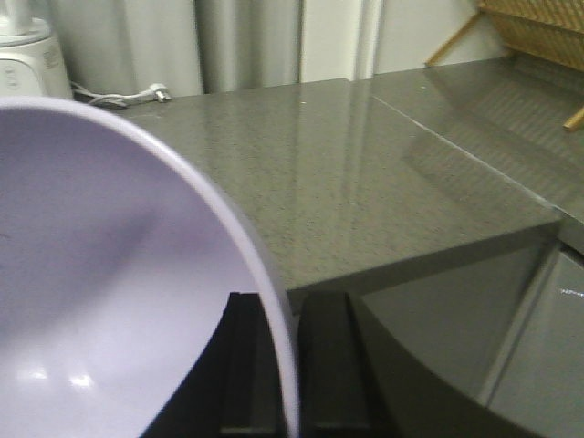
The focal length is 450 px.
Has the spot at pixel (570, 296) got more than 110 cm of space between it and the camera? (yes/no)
No

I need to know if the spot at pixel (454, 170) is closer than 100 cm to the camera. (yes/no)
Yes

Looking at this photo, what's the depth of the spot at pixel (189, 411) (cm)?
About 7.1 cm from the camera.

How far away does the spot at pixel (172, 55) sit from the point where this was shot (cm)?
Roughly 94.0 cm from the viewpoint.

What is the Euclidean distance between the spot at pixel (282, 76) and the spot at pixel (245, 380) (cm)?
Around 103.9 cm, point to point.

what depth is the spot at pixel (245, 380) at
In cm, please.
8.1 cm from the camera.

